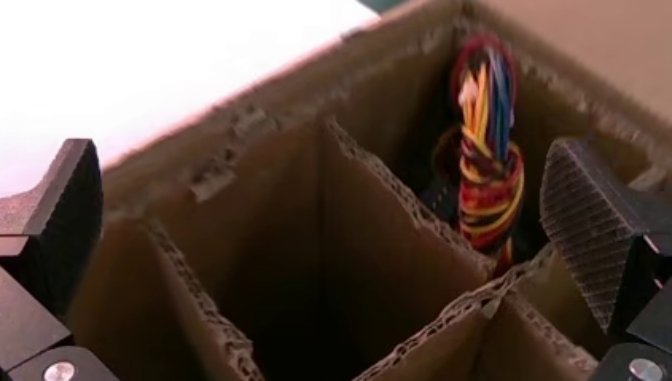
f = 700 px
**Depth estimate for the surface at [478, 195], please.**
about 235 mm

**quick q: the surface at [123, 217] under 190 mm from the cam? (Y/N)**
N

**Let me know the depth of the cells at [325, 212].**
about 319 mm

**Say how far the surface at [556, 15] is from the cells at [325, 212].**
about 133 mm

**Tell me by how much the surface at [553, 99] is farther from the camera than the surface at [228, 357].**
about 68 mm

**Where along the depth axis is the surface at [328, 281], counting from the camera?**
about 362 mm

